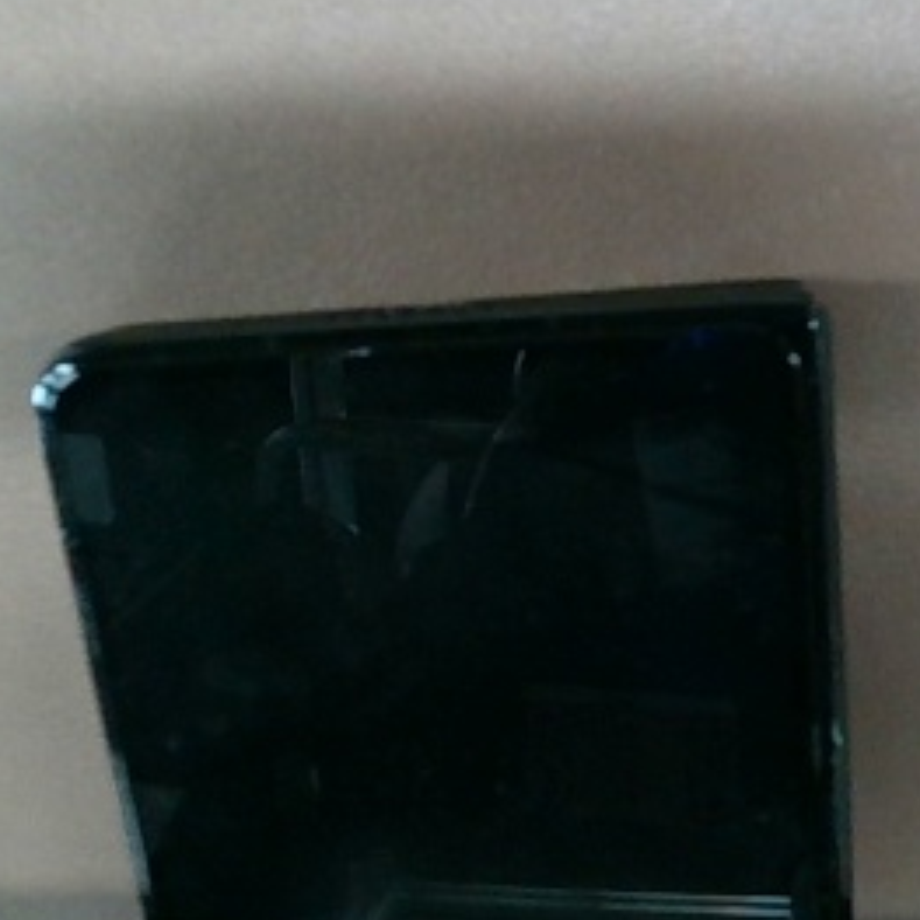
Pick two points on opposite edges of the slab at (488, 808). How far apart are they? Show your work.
Actual span: about 6.9 cm
Endpoints: (127, 826), (846, 791)
Span in the image = sqrt((846 - 127)^2 + (826 - 791)^2) = 720 px
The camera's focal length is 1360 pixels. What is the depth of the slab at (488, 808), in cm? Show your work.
Depth = focal length * actual span / span in the image = 1360 * 6.9 / 720 = 13.0 cm
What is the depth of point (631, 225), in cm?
12.2
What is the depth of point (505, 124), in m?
0.119
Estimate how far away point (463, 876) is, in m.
0.128
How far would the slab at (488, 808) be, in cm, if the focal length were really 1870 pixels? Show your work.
Depth = focal length * actual span / span in the image = 1870 * 6.9 / 720 = 17.9 cm
